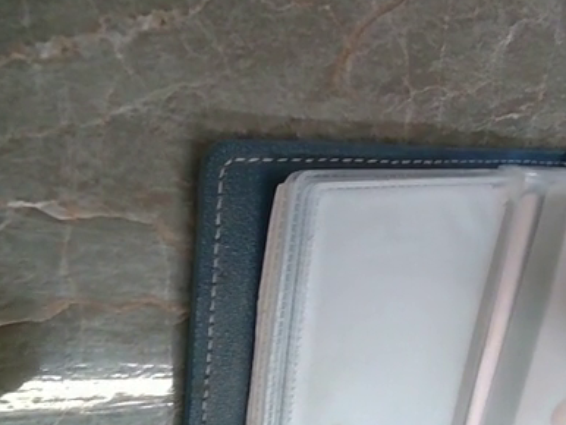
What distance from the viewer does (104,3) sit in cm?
9.5

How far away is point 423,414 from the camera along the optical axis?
0.146 meters

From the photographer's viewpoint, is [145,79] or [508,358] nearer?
[145,79]

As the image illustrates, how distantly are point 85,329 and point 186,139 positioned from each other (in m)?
0.040

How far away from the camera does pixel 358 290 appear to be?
12.2 cm

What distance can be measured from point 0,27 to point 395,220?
0.078 m

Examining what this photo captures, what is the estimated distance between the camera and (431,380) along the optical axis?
0.143 meters

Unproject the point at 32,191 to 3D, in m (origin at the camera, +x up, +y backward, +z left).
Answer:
(0.003, -0.098, 0.041)

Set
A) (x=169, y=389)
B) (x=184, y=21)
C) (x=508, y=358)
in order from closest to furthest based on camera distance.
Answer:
(x=184, y=21), (x=169, y=389), (x=508, y=358)

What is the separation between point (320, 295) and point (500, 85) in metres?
0.069

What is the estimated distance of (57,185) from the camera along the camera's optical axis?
3.93 inches

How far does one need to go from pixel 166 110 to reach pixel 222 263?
0.031 m

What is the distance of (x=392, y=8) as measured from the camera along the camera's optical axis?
0.388 feet

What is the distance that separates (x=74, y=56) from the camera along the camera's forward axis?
95 mm

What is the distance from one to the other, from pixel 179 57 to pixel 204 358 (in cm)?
5.9

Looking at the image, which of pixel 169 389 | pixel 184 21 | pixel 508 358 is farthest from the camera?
pixel 508 358

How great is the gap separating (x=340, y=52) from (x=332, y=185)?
2.7 centimetres

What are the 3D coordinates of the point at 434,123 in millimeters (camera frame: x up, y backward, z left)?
(20, -132, -35)

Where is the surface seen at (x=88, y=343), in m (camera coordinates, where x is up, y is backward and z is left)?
(-0.025, -0.110, 0.037)

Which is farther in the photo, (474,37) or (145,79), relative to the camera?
(474,37)

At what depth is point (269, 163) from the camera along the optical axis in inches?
4.43

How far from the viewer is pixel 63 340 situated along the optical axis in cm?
10.8

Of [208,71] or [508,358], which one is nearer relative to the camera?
[208,71]
